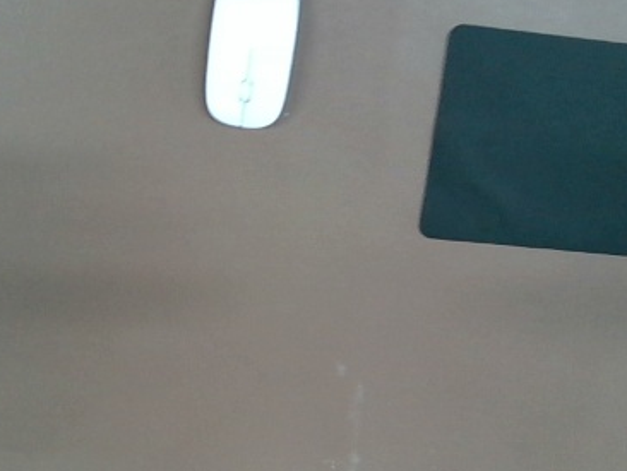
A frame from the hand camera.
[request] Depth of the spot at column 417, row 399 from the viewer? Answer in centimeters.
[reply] roughly 57.0 cm
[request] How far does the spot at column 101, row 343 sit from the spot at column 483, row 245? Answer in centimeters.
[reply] roughly 31.8 cm
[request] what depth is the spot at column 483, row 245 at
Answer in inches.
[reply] roughly 21.2 in
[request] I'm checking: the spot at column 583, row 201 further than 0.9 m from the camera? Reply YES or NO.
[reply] NO
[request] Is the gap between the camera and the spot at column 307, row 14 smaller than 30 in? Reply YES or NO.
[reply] YES
